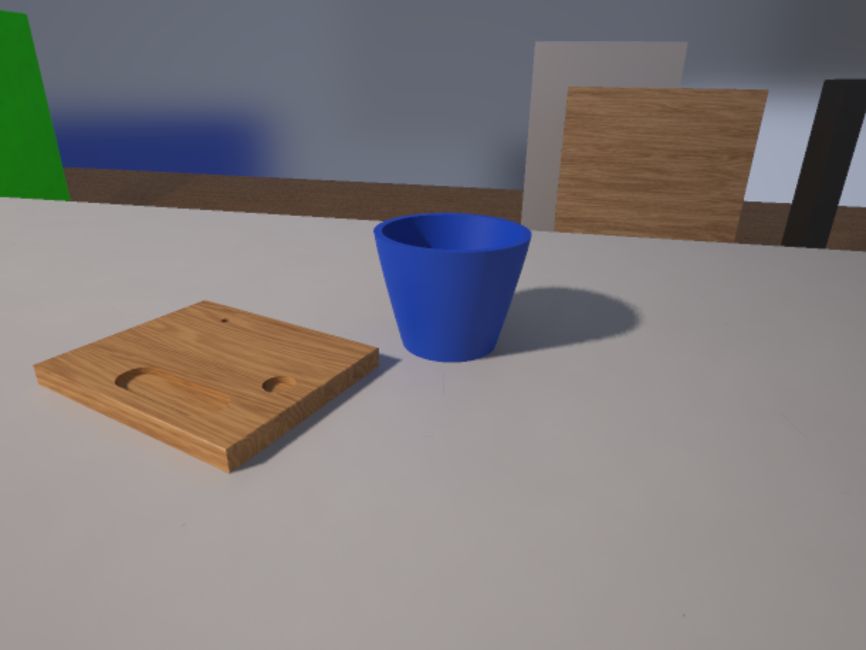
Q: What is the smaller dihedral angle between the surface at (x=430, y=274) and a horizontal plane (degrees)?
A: 78°.
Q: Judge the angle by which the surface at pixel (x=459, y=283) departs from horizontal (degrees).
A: 78°.
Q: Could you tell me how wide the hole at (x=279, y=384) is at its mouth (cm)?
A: 1.6 cm.
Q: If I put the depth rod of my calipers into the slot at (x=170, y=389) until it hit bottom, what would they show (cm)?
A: 0.4 cm.
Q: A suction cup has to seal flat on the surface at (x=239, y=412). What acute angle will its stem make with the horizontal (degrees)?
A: 90°.
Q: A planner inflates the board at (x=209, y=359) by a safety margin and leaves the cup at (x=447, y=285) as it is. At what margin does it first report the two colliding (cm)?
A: 2.0 cm.
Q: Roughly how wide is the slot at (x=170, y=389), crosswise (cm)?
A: 2.1 cm.
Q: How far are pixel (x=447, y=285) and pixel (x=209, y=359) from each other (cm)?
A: 12.8 cm.
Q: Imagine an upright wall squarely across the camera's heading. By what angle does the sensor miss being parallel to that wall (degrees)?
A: 24°.
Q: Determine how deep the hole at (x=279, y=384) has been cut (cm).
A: 0.4 cm.
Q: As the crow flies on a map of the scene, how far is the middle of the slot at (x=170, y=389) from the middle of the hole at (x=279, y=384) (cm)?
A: 4.9 cm.
